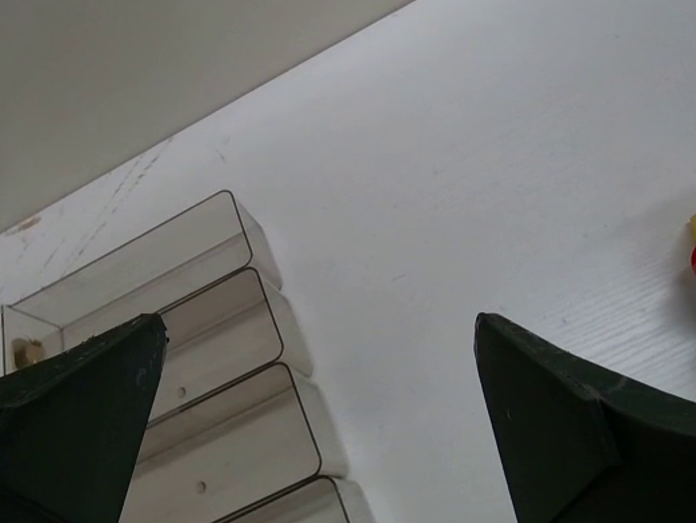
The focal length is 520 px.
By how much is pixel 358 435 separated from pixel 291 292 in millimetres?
130

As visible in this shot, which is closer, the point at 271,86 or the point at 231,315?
the point at 231,315

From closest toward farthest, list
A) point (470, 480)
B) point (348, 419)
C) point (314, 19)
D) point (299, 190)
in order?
point (470, 480), point (348, 419), point (299, 190), point (314, 19)

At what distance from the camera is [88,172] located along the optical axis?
557mm

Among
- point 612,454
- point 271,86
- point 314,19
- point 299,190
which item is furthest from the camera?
point 271,86

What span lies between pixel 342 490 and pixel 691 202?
313 mm

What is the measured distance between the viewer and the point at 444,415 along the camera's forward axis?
1.182 ft

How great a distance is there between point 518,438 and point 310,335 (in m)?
0.308

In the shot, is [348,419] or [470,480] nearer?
[470,480]

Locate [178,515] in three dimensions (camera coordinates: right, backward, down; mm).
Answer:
(-128, -384, 191)

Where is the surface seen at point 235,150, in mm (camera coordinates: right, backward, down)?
(-113, -523, -112)

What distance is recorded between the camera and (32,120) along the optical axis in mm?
488

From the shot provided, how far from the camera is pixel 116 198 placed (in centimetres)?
54.5

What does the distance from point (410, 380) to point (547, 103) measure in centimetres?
25.8

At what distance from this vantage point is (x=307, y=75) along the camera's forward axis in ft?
1.760

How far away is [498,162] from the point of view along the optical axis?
431mm

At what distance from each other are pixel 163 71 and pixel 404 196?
266 millimetres

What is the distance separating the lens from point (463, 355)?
1.226ft

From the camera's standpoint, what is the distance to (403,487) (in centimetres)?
34.9

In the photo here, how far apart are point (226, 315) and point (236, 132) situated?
19.8 cm

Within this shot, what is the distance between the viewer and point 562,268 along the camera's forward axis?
14.92 inches

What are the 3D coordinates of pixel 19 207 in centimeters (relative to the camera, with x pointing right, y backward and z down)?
(-36.1, -56.0, -5.9)
